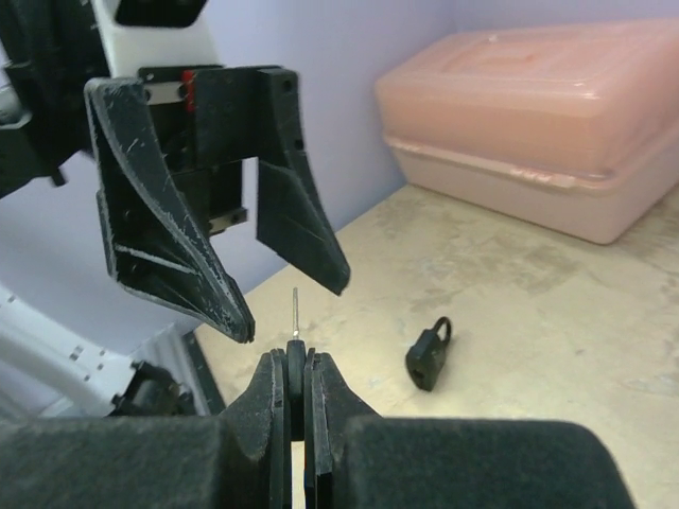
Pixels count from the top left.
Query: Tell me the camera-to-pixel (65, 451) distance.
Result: approx. 1.2 inches
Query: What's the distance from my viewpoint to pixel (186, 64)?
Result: approx. 8.9 inches
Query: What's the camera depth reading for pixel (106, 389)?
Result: approx. 18.9 inches
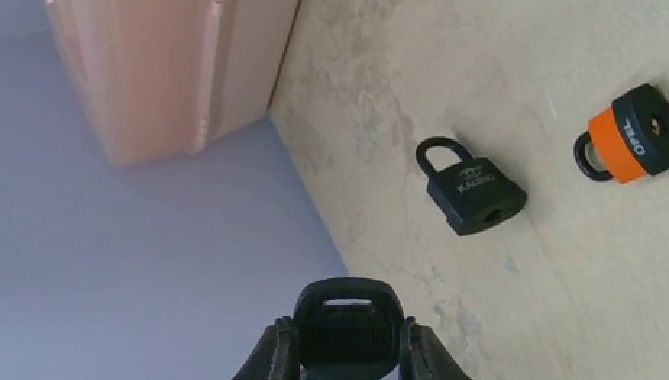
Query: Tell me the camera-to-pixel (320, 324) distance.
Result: approx. 5.7 inches
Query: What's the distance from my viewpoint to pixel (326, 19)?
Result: approx. 24.5 inches
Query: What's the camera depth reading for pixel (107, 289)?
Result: approx. 30.2 inches
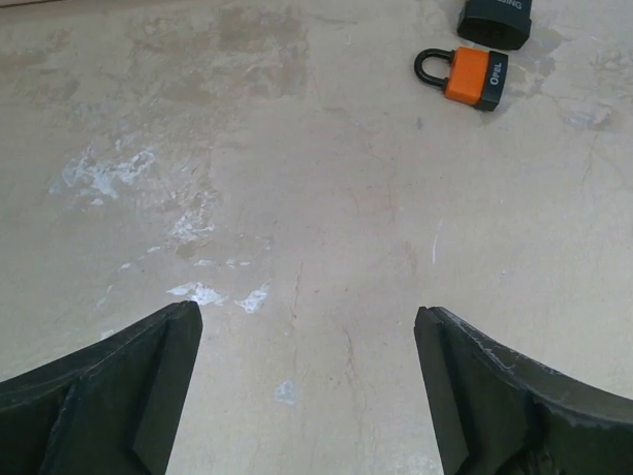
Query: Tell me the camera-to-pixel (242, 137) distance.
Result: approx. 13.7 inches
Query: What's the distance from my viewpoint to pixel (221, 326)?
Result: approx. 12.7 inches
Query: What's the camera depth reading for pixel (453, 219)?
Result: approx. 13.7 inches
